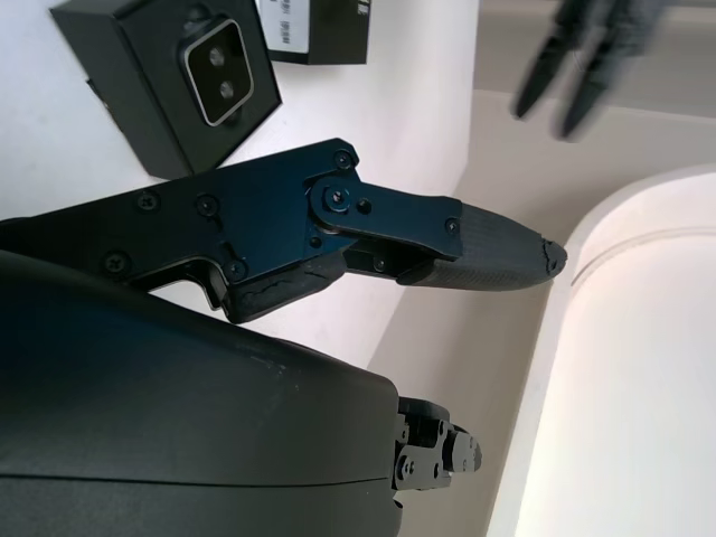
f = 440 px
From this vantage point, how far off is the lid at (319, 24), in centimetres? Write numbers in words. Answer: twenty-nine centimetres
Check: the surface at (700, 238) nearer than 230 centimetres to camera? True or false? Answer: true
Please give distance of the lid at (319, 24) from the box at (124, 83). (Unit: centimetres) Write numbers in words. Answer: fifteen centimetres
